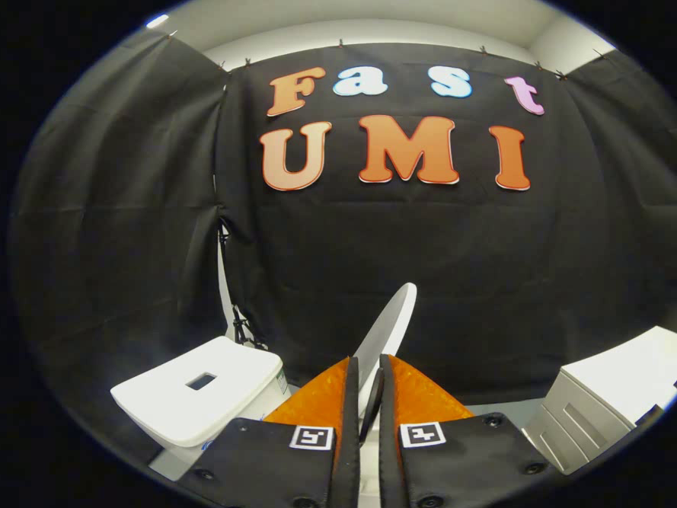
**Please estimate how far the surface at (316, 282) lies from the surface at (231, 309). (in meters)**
roughly 0.68 m

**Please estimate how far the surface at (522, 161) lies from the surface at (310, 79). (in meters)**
roughly 1.04 m

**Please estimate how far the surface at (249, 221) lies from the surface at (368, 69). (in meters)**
roughly 1.00 m

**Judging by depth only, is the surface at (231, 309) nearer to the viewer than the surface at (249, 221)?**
no

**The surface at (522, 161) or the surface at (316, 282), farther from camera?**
the surface at (316, 282)

